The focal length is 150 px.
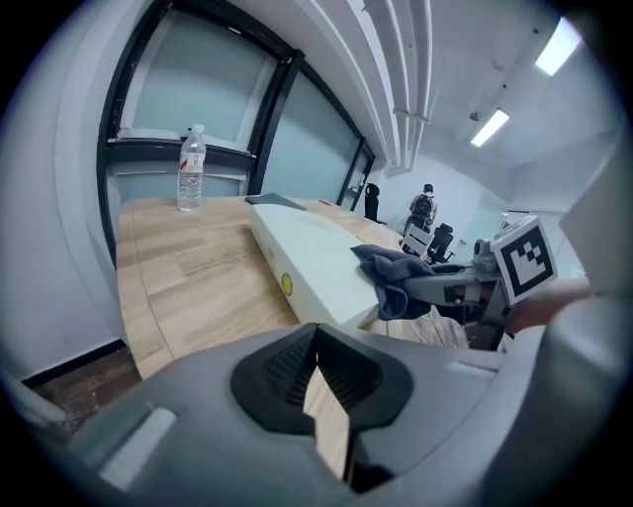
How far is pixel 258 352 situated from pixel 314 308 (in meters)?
0.091

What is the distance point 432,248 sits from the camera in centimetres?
328.2

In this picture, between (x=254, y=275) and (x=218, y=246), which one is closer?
(x=254, y=275)

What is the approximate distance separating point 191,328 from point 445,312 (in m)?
0.333

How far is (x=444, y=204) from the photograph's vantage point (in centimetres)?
307.4

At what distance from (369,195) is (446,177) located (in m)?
3.050

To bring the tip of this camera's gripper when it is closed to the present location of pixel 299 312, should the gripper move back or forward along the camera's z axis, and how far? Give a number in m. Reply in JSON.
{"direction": "forward", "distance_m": 0.061}

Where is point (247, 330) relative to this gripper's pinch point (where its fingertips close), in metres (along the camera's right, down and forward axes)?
(-0.086, 0.037, 0.040)

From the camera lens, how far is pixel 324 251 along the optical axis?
238 millimetres

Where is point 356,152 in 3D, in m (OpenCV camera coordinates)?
(0.644, -1.568, 2.097)

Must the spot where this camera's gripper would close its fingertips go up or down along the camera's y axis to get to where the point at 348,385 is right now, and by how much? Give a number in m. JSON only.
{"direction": "down", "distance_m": 0.028}

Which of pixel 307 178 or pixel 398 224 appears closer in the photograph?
pixel 307 178

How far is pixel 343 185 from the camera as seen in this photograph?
7.643ft

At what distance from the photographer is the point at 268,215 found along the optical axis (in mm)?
294

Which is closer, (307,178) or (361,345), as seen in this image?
(361,345)

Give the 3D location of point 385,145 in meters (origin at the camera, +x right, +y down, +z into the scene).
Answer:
(1.204, -1.852, 2.154)

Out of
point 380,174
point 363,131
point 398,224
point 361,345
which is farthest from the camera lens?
point 398,224

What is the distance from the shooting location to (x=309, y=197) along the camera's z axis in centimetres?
174.6

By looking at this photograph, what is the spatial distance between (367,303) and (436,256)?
413.9 centimetres

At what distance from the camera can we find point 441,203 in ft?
10.172

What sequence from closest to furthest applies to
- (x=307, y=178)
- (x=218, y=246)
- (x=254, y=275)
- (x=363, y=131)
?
1. (x=254, y=275)
2. (x=218, y=246)
3. (x=307, y=178)
4. (x=363, y=131)

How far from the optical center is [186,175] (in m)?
0.284

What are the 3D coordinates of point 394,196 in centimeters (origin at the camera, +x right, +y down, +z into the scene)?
(204.4, -143.1, 354.1)

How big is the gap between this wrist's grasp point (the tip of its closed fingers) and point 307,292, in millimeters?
53

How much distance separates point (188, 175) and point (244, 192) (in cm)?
79.1

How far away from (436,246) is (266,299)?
4376mm

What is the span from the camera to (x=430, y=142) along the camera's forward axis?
2.843 metres
